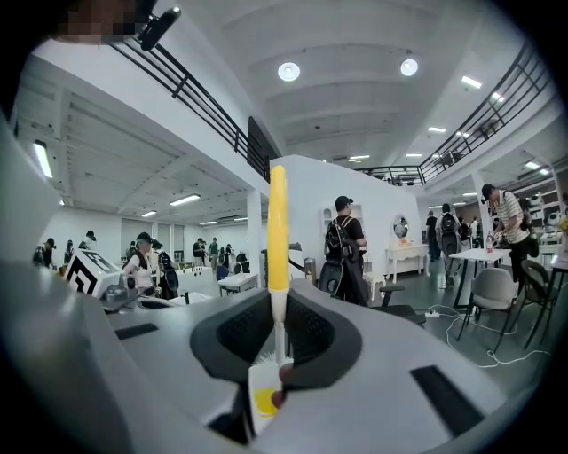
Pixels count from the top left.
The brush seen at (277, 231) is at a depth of 9 centimeters.
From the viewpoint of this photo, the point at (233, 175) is 223 centimeters away.
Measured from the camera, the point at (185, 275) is 351 centimeters away.
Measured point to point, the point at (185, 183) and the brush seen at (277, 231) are 355 centimeters apart.
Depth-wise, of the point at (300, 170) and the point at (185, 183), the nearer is the point at (185, 183).
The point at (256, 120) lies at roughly 359 centimeters from the camera.
